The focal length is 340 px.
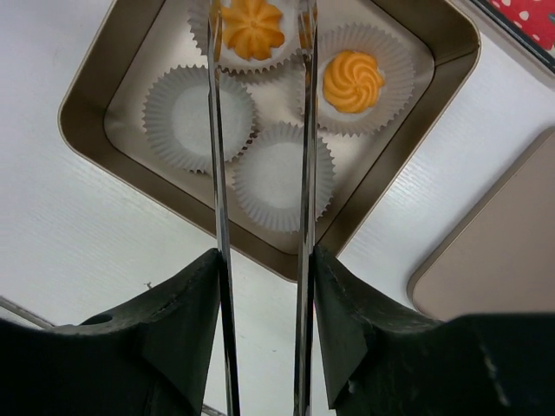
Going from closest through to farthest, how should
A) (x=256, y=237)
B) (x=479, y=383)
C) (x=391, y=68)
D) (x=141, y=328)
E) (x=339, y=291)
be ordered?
(x=479, y=383), (x=141, y=328), (x=339, y=291), (x=391, y=68), (x=256, y=237)

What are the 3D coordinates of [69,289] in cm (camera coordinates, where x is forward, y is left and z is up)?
(27.4, 16.9, -6.4)

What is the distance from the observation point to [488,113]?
0.824 ft

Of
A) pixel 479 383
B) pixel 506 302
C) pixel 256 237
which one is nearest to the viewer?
pixel 479 383

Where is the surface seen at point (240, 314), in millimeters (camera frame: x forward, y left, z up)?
(283, 32, -86)

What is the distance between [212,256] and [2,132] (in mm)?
220

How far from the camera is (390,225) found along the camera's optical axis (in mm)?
269

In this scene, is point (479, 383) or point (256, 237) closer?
point (479, 383)

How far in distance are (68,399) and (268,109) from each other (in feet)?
0.730

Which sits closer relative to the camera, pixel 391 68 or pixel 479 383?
pixel 479 383

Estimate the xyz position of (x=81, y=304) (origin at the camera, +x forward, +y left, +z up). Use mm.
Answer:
(277, 161, -77)

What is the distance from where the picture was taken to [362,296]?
90mm

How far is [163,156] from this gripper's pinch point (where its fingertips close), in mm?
120

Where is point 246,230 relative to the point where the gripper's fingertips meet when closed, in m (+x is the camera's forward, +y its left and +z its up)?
(0.112, 0.019, 0.004)

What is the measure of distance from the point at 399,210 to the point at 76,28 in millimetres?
264

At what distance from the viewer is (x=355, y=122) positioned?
0.798 ft

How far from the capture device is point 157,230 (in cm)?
26.5

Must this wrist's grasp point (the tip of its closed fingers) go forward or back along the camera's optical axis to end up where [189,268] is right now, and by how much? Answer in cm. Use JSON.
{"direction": "back", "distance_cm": 3.3}

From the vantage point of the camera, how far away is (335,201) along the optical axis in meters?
0.262

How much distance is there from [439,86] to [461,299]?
0.567 feet

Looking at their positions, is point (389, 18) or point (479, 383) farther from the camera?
point (389, 18)

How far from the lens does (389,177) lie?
21.3 cm

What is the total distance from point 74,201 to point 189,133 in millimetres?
104

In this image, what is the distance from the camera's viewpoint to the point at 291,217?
0.830 ft

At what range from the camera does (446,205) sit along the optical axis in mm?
267

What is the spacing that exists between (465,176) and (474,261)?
2.77 inches

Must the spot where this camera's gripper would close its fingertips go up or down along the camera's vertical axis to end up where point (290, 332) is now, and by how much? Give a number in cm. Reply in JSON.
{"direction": "down", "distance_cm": 8.4}
